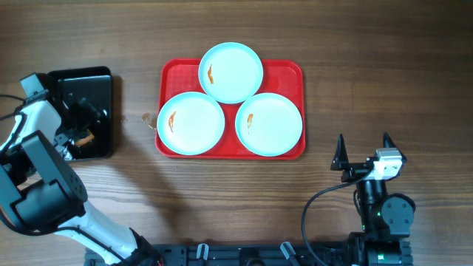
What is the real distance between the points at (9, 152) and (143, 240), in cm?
32.5
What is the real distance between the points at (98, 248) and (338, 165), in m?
0.482
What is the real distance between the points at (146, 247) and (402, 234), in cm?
49.5
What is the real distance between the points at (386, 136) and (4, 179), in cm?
70.1
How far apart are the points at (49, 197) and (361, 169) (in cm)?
55.6
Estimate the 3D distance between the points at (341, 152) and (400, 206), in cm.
15.9
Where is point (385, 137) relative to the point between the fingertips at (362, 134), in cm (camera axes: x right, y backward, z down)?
4.8, 0.7, 0.8
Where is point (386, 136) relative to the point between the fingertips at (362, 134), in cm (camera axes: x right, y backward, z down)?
4.7, 1.1, 0.5
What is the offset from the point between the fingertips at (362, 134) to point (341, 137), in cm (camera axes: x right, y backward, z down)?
-5.2, 1.4, 0.8
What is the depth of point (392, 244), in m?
0.646
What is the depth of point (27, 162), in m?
0.501
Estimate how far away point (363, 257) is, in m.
0.637
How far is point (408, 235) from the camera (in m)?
0.577
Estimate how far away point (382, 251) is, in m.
0.633
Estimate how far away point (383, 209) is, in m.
0.589
